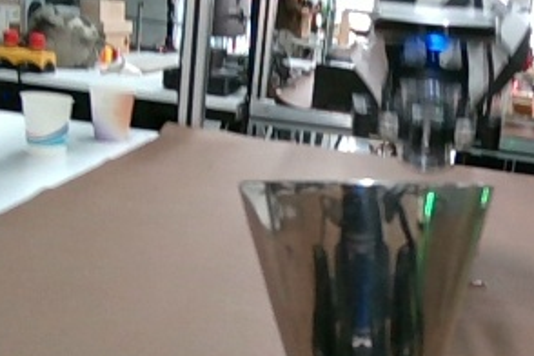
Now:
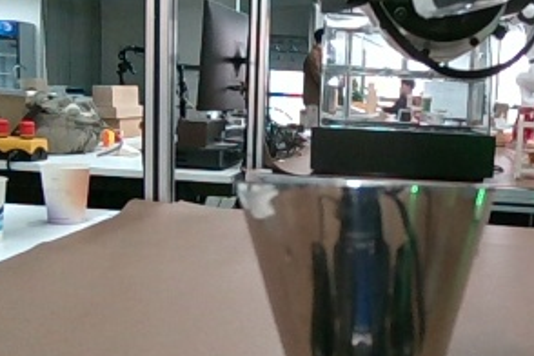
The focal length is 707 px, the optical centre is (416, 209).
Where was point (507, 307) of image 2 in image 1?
[518, 242]
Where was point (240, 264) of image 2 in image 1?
hidden
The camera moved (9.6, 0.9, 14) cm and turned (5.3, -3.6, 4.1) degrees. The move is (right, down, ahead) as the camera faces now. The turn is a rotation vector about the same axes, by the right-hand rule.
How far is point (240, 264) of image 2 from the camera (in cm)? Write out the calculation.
Same point in image 1: hidden, so can't triangulate
Depth ≈ 83.2 cm
